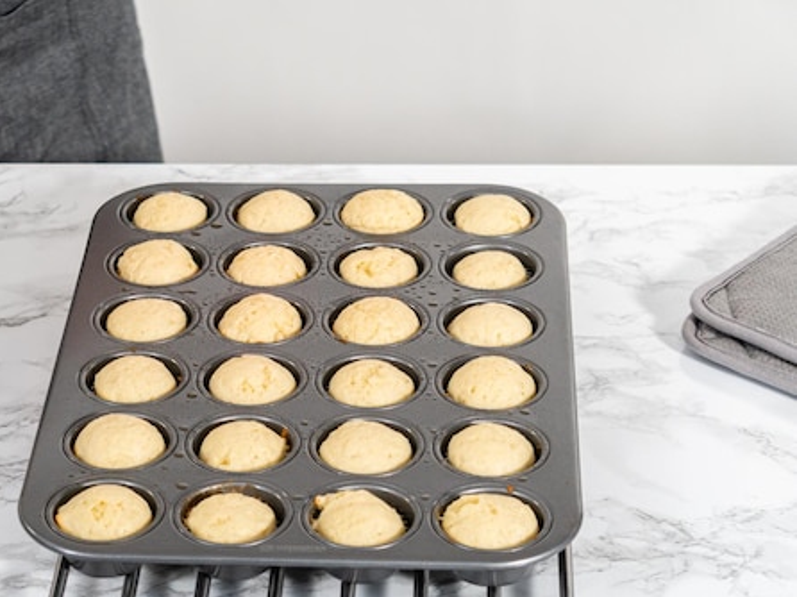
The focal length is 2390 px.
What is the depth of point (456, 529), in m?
1.16
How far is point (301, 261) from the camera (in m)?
1.38
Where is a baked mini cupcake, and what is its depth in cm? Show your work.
Pixel: (490, 521)
Endpoints: (440, 519), (538, 524)
Size in the image = sqrt((538 - 440)**2 + (524 - 519)**2) = 98 px
Real size ~ 4.8 cm
Distance from the camera = focal length * real size / size in the image = 2390 * 4.8 / 98 = 117.1 cm
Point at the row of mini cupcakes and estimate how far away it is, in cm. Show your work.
Pixel: (318, 513)
Endpoints: (47, 510), (547, 521)
Size in the image = sqrt((547 - 47)**2 + (521 - 510)**2) = 500 px
Real size ~ 24.5 cm
Distance from the camera = focal length * real size / size in the image = 2390 * 24.5 / 500 = 117.1 cm
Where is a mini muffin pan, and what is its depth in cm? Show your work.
Pixel: (310, 392)
Endpoints: (41, 419), (572, 370)
Size in the image = sqrt((572 - 41)**2 + (419 - 370)**2) = 533 px
Real size ~ 27.8 cm
Distance from the camera = focal length * real size / size in the image = 2390 * 27.8 / 533 = 124.7 cm
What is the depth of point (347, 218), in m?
1.41
